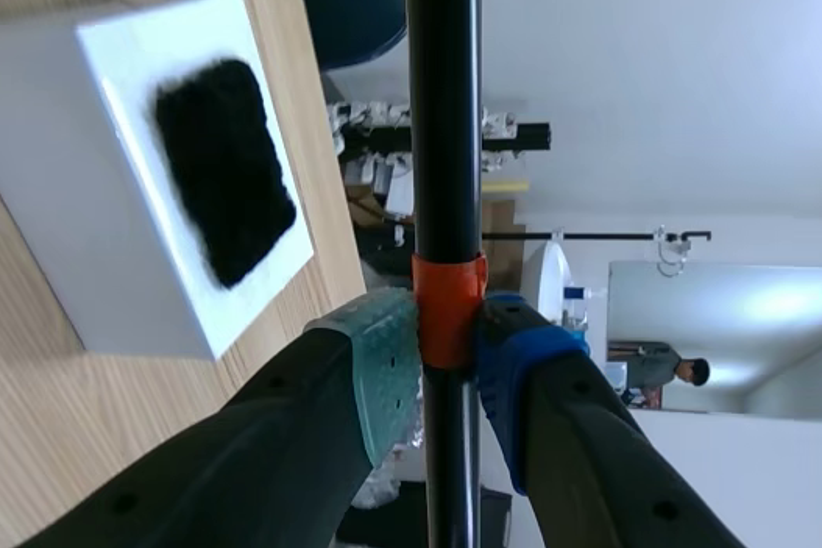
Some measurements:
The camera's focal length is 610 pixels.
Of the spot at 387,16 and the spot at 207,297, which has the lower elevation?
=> the spot at 387,16
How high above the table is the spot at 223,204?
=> ~8 cm
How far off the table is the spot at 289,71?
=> ~0 cm
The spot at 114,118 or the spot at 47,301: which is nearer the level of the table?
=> the spot at 47,301
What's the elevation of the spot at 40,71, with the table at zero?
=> ~6 cm
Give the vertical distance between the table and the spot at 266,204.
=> ~9 cm
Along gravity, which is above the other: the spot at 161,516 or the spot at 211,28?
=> the spot at 161,516
